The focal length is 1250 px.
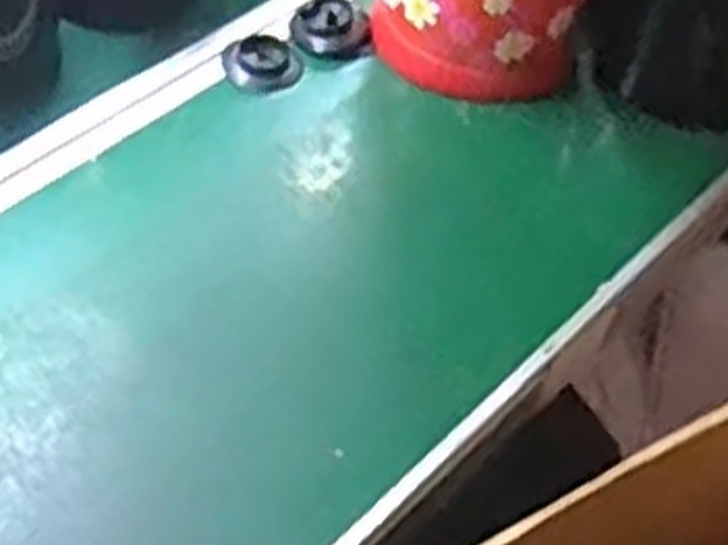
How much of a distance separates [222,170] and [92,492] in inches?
10.40

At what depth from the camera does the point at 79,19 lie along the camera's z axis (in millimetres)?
914

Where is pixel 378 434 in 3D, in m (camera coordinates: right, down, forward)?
(0.008, 0.092, 0.712)

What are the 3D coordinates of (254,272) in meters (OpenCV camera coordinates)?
(-0.070, 0.000, 0.792)

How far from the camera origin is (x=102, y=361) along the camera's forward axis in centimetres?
72.3

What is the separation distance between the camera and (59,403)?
701mm

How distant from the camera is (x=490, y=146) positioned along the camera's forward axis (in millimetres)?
912

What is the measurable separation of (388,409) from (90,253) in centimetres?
21.5

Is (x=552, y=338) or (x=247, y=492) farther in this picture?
(x=552, y=338)

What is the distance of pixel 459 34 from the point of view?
0.91 metres

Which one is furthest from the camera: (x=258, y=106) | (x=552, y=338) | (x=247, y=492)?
(x=258, y=106)

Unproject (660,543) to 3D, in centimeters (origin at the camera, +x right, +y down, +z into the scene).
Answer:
(20.2, 18.6, 87.8)

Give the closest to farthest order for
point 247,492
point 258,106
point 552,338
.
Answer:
point 247,492 → point 552,338 → point 258,106

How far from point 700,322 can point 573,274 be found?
0.55m

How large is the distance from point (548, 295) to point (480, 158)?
14.0 cm

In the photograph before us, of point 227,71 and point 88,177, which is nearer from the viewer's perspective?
point 88,177

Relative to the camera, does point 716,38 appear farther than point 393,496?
Yes

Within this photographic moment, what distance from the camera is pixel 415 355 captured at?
0.76 meters

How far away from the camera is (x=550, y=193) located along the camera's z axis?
87.8cm

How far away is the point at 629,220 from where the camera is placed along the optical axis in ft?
2.83

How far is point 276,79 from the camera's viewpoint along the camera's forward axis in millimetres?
919

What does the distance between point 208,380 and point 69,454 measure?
0.09 m

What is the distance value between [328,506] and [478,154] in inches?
12.86
